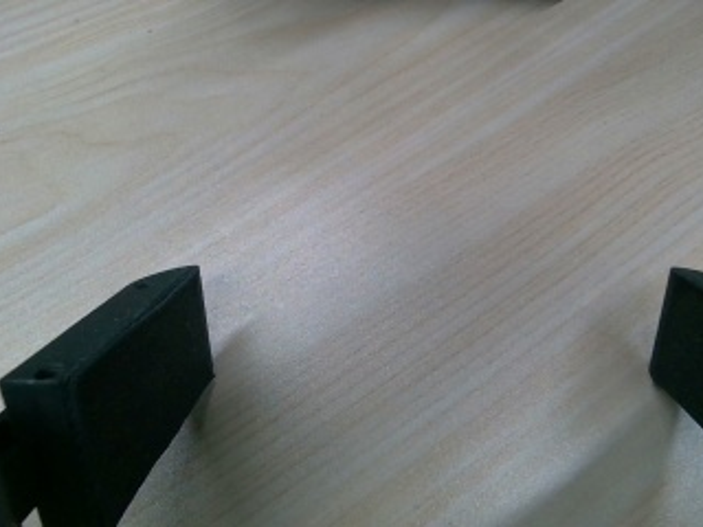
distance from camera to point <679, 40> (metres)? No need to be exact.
Approximately 0.13m

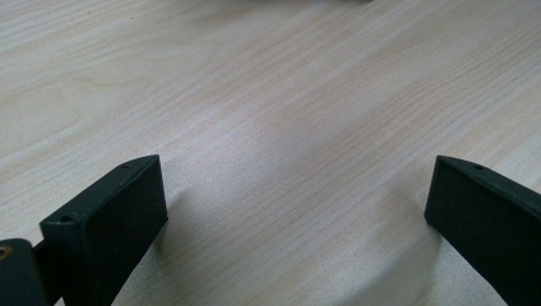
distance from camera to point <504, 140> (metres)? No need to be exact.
Approximately 0.11m

